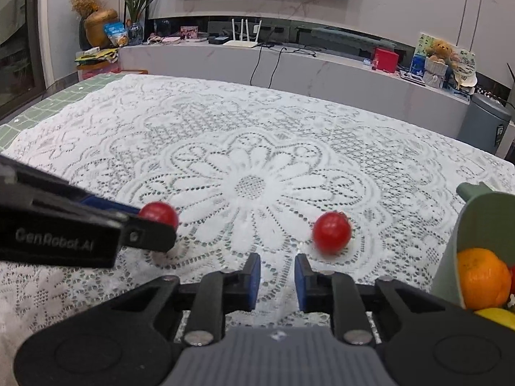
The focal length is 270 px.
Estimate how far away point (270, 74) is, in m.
1.46
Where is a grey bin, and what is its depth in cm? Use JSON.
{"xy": [487, 119], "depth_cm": 101.1}
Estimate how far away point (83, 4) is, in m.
1.42
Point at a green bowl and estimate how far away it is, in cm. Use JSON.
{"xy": [503, 223], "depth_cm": 15.6}
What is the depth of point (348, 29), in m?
1.41
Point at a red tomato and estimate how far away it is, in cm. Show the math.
Location: (332, 230)
Opposite edges: (332, 211), (332, 253)
Size in the image = 253 - 211 = 42 px
Actual size ≈ 3.2 cm
Depth = focal length × actual size / size in the image = 270 × 3.2 / 42 = 20.6 cm
